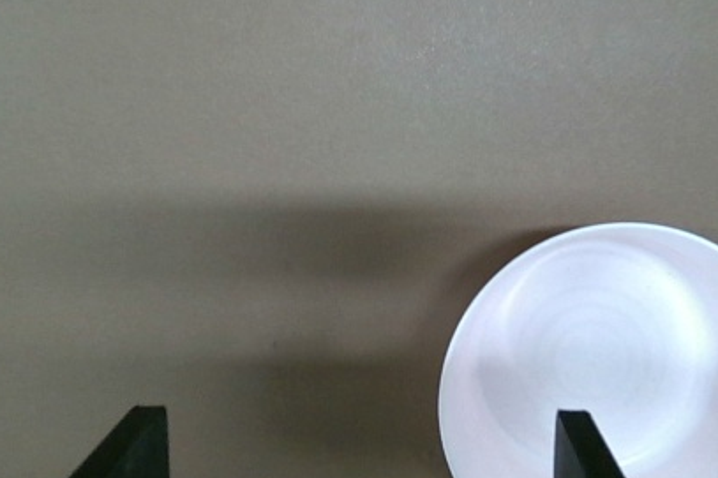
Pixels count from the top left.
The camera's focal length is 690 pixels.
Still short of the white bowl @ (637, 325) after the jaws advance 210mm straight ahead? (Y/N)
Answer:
N
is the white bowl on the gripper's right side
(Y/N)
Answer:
Y
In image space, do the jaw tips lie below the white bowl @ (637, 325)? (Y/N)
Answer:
Y
